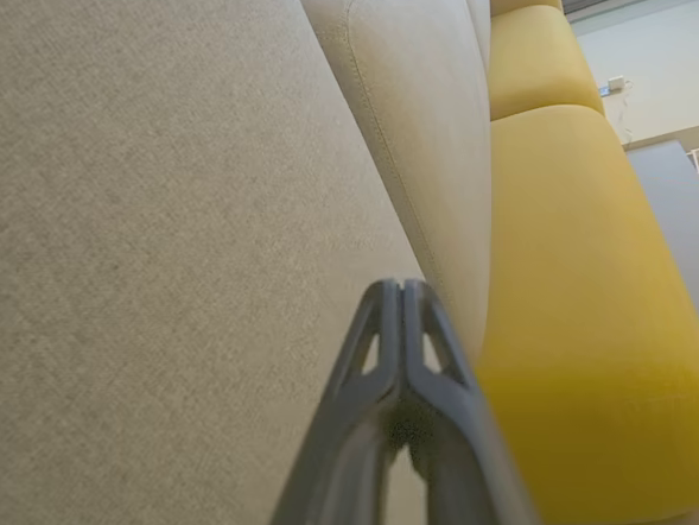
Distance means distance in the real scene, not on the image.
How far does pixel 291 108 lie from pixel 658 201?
5.105 feet

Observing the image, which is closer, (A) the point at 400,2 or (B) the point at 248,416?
(B) the point at 248,416

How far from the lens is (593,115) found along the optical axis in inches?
59.59

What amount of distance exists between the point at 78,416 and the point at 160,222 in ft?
0.229

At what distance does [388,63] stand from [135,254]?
53.5 centimetres

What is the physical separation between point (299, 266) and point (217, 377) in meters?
0.081

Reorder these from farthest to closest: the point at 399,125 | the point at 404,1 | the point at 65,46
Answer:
the point at 404,1 → the point at 399,125 → the point at 65,46

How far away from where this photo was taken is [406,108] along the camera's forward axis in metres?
0.695

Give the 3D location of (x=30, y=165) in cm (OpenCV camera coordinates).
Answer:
(-9.1, -2.8, 17.0)

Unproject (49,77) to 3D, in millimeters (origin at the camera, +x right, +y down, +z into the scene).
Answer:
(-93, -57, 180)

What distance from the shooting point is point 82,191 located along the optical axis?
0.603 feet

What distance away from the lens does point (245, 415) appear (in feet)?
0.767

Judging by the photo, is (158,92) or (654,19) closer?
(158,92)

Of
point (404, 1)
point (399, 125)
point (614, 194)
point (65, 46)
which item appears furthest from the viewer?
point (614, 194)

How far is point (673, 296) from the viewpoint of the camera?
91.3cm

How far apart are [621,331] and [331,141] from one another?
2.212 feet

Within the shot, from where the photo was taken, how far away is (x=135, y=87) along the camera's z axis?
212 millimetres

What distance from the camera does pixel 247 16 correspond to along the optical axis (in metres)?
0.302

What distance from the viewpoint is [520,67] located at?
1.851 meters

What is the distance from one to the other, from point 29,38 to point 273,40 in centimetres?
16.8

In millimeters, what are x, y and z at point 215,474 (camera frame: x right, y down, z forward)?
(-47, 74, 215)

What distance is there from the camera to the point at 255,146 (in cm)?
27.6

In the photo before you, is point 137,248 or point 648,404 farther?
point 648,404
